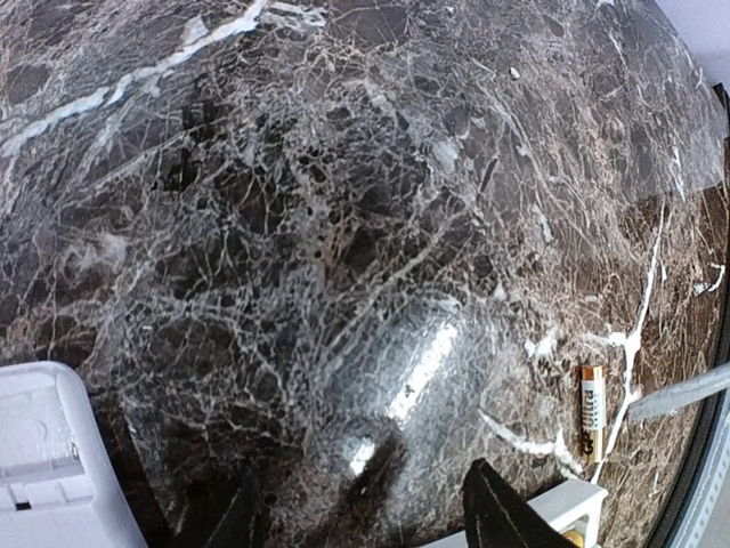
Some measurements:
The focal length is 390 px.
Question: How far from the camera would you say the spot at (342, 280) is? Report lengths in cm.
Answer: 11.2

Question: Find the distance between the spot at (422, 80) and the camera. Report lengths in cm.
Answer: 13.1

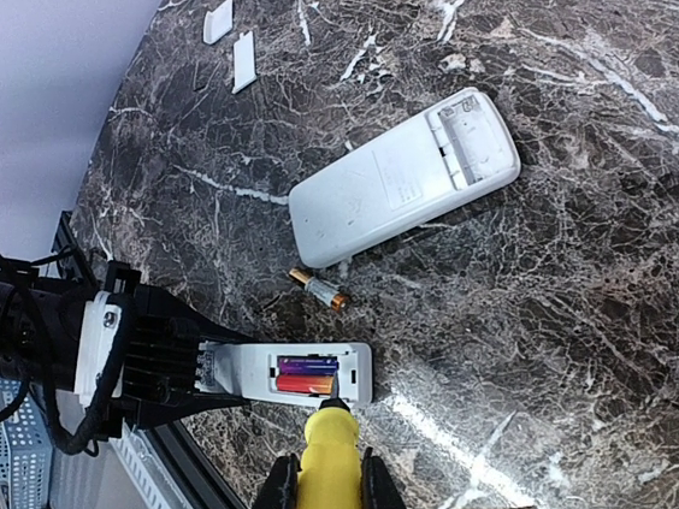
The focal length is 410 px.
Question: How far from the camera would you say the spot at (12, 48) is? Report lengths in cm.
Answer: 39.5

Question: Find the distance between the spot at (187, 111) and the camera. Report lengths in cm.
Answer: 37.2

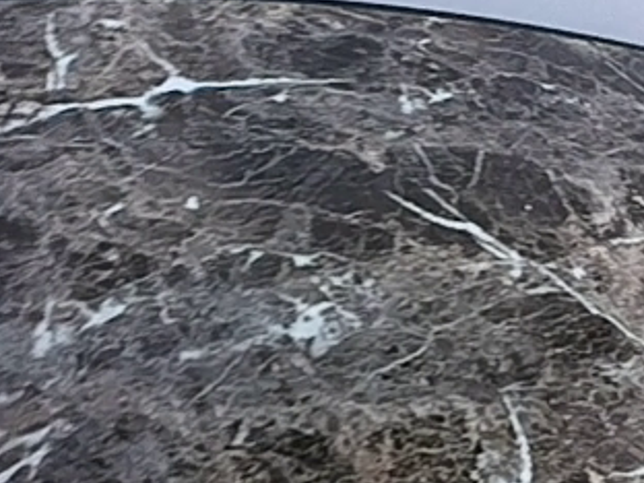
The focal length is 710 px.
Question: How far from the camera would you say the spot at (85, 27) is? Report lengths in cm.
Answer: 39.7

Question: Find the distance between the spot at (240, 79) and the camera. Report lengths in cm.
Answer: 39.9

